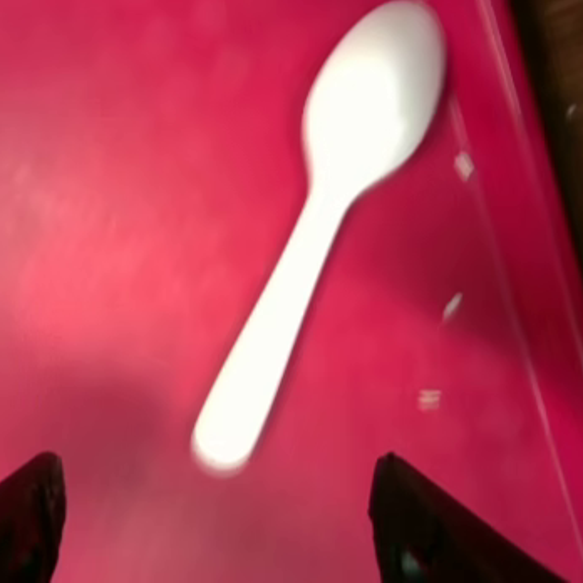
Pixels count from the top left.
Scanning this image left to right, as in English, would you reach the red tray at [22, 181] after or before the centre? before
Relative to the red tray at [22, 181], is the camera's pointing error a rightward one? yes
